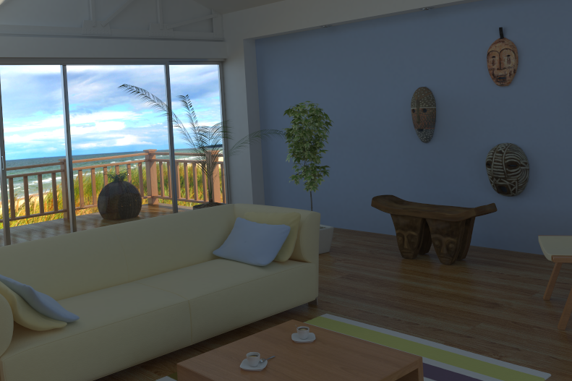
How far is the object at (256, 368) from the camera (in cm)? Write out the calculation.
Edge pixels: (239, 364), (267, 365)
True size: about 12.5 cm
Apparent size = sqrt((267 - 239)^2 + (365 - 364)^2) = 28 px
Focal length: about 640 px
Distance from the camera = focal length * true size / apparent size = 640 * 12.5 / 28 = 285.7 cm
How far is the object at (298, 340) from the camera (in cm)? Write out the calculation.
Edge pixels: (291, 337), (315, 337)
True size: about 12.3 cm
Apparent size = 315 - 291 = 24 px
Distance from the camera = focal length * true size / apparent size = 640 * 12.3 / 24 = 328.0 cm
